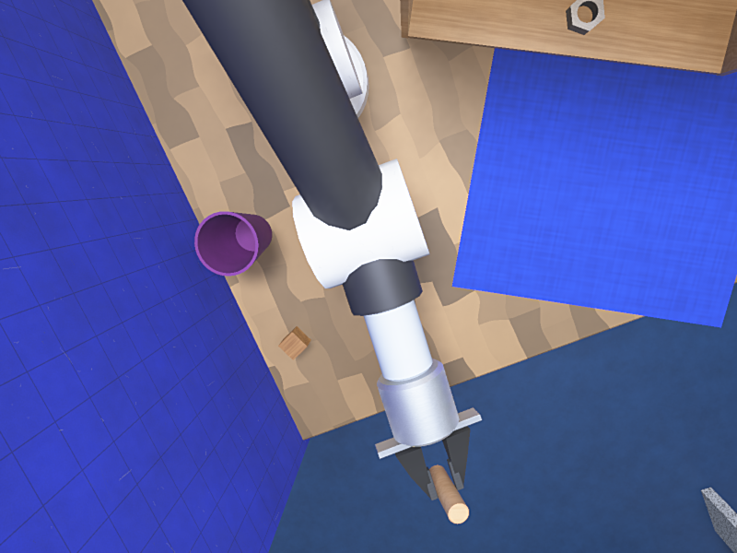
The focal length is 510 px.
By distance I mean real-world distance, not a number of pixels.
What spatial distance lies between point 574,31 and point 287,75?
0.38 m

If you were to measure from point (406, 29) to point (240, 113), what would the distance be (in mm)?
208

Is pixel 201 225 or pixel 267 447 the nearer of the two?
pixel 201 225

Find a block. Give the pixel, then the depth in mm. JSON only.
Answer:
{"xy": [294, 343], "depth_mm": 611}

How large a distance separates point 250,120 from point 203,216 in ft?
0.42

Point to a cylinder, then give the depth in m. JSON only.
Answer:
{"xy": [449, 495], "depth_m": 0.456}

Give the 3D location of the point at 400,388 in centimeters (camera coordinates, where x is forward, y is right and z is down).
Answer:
(42.9, 2.7, 9.5)

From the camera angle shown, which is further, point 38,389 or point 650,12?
point 650,12

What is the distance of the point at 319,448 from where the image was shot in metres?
1.65

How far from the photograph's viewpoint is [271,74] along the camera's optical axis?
11.78 inches

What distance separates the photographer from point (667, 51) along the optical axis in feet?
1.75

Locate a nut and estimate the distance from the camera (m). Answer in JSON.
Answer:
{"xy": [580, 25], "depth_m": 0.520}

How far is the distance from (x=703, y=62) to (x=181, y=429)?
0.63 metres

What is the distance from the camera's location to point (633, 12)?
1.737ft

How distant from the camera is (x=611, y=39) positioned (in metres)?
0.54

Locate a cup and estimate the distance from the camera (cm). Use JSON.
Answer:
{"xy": [231, 241], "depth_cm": 59.9}

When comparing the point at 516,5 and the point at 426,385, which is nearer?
the point at 426,385

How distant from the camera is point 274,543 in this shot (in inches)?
68.27

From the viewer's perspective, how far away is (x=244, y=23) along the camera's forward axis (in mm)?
278

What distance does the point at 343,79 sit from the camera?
44.0 centimetres

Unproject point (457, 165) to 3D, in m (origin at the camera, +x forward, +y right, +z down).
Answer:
(0.581, 0.102, -0.127)
